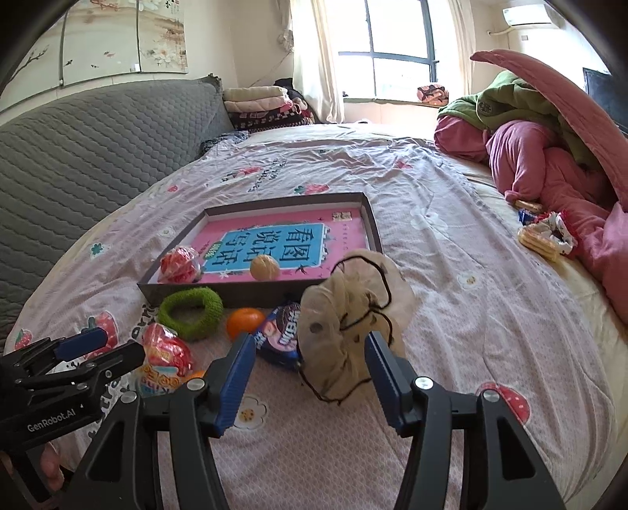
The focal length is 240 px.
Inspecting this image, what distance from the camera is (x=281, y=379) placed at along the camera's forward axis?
0.184 meters

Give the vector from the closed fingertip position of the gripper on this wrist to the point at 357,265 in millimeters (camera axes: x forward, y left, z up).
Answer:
(33, -30, 43)

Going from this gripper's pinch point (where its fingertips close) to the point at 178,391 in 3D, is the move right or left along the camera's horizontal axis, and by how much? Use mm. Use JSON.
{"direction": "left", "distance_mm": 48}

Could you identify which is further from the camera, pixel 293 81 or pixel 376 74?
pixel 376 74

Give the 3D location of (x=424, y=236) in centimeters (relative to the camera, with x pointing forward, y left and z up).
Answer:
(32.0, -16.4, 5.6)

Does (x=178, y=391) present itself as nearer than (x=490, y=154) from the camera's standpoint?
Yes

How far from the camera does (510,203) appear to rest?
41.1cm

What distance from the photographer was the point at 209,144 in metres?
1.190

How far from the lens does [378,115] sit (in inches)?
90.62

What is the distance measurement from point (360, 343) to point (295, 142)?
0.913 meters

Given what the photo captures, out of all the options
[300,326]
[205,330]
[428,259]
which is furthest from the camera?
[428,259]

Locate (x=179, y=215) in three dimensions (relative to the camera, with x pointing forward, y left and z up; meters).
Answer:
(0.464, 0.293, 0.130)

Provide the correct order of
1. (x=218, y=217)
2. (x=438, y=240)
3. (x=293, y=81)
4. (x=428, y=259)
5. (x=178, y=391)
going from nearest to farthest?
(x=178, y=391), (x=428, y=259), (x=438, y=240), (x=218, y=217), (x=293, y=81)

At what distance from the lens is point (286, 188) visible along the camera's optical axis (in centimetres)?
51.8

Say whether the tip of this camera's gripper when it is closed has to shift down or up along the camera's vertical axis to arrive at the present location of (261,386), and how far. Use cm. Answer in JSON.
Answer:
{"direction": "down", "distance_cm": 5.5}

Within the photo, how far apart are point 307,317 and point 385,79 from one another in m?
3.666

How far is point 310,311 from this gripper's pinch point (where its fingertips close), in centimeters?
3.6

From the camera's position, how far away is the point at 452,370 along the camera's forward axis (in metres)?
0.160

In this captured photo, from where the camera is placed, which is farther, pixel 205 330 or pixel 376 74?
pixel 376 74

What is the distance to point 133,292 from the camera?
0.293 meters

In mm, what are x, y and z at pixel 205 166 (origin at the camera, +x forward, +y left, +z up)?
(764, 390, 399)

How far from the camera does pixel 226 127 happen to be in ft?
4.955

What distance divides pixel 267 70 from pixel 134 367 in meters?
3.008

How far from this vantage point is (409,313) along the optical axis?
167mm

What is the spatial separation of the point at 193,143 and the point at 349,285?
1429 mm

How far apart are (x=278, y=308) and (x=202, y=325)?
76mm

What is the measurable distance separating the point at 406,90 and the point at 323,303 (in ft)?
10.666
